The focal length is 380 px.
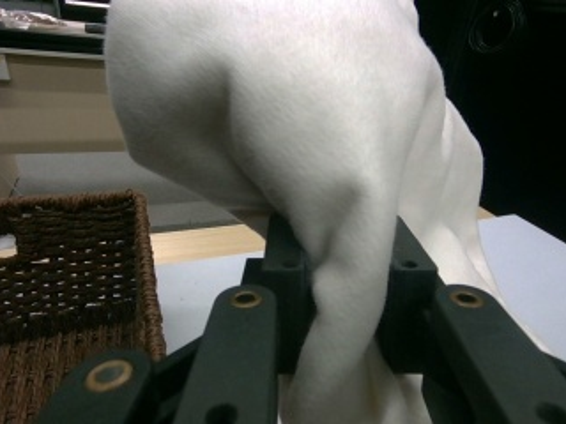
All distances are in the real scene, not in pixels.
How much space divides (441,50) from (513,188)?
0.542 meters

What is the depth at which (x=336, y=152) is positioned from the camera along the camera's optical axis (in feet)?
0.249

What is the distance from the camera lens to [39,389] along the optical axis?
280mm

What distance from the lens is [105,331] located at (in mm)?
329

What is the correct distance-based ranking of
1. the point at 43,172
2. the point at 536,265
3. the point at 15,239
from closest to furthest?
the point at 15,239 < the point at 536,265 < the point at 43,172

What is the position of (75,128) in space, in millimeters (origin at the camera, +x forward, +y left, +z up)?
(1465, 779, 316)

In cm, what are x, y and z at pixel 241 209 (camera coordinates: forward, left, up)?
(10.3, 1.1, 0.1)

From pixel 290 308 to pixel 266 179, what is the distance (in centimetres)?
2.7

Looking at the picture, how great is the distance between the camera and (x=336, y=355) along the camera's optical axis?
0.076 meters

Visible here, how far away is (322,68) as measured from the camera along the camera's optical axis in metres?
0.077

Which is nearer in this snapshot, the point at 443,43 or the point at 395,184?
the point at 395,184

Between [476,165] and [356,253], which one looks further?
[476,165]

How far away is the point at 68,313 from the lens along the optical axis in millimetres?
340

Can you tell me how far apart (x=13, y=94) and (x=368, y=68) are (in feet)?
5.273

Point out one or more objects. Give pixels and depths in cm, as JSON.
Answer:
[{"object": "cloth", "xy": [298, 151], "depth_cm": 7.7}]

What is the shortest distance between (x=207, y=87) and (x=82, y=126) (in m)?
1.604

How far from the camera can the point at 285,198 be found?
8.2 cm

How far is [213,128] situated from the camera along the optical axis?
0.282 feet
